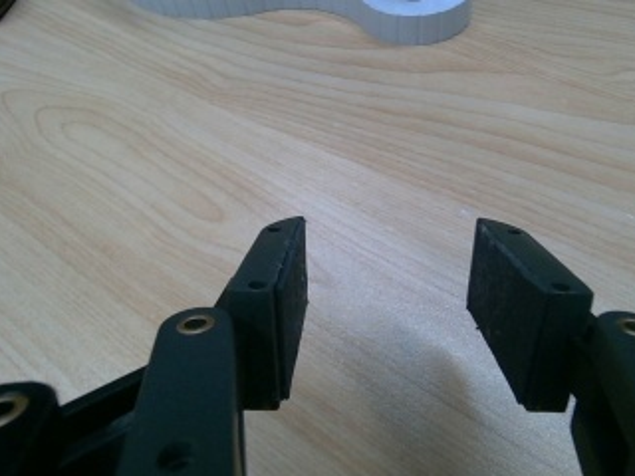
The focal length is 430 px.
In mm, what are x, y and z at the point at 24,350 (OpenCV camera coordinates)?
(-89, 34, 139)

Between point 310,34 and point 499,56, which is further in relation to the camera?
point 310,34

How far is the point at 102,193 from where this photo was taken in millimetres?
176

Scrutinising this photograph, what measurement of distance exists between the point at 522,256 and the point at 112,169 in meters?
0.164

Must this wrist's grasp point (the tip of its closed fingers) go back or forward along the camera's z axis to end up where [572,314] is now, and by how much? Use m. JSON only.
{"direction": "back", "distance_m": 0.043}

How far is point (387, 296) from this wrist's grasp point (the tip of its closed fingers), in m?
0.024

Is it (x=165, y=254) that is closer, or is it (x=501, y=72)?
(x=165, y=254)

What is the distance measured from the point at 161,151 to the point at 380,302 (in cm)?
11.5

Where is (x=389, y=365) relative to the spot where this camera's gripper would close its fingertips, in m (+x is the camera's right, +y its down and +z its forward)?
(0.002, 0.029, 0.008)

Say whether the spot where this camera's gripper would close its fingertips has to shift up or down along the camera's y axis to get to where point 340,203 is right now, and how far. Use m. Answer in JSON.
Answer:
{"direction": "up", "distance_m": 0.019}

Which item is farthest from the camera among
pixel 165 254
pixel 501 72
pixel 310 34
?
pixel 310 34

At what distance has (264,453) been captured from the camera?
0.111 m

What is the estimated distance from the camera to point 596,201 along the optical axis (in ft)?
0.466

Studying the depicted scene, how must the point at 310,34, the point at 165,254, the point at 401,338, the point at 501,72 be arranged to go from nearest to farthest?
1. the point at 401,338
2. the point at 165,254
3. the point at 501,72
4. the point at 310,34

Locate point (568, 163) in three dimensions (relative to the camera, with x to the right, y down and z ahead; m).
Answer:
(0.094, -0.028, 0.154)

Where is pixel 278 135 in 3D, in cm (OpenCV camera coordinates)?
(-1.6, -4.3, 18.3)

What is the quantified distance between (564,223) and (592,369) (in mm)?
89

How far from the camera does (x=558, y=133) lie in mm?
163

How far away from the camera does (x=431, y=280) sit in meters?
0.133

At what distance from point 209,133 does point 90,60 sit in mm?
102

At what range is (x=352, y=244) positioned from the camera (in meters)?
0.145

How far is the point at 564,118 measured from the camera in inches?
6.60

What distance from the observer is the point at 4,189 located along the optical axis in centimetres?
18.5

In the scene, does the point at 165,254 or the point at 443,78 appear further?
the point at 443,78

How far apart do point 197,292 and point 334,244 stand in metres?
0.047

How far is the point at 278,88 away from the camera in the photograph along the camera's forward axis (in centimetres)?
20.3

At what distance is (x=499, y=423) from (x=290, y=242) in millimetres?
71
